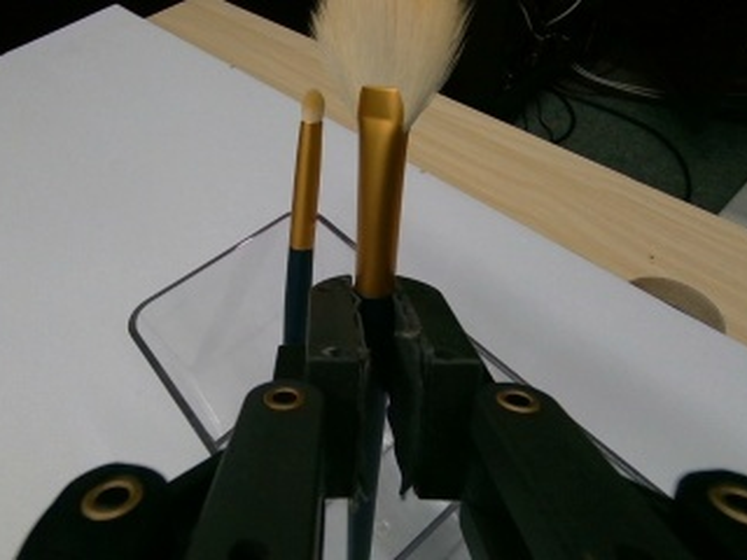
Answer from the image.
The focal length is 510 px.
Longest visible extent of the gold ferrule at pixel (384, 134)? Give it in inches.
Approximately 1.4 in.
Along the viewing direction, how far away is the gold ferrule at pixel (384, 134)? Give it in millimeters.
The gold ferrule at pixel (384, 134) sits about 85 mm away.
